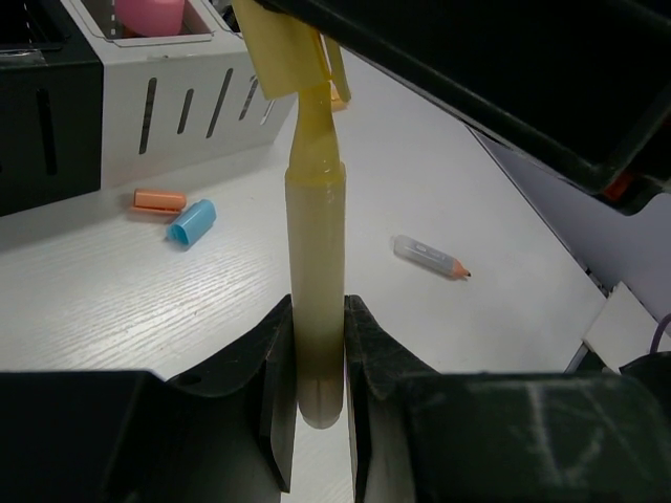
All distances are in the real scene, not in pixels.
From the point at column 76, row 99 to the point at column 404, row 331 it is 32.3cm.
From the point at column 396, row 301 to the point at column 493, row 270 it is 17.0cm.
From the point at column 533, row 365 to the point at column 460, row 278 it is 12.8cm.
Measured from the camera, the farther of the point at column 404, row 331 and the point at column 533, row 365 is the point at column 533, row 365.
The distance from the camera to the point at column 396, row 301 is 42.0cm.
